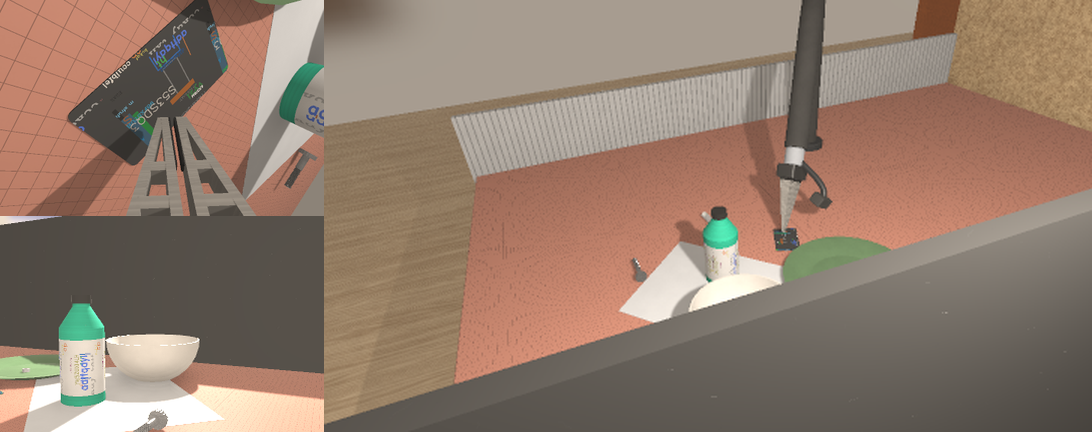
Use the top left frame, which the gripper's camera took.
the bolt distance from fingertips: 332 mm
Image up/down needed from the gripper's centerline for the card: up
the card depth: 96 mm
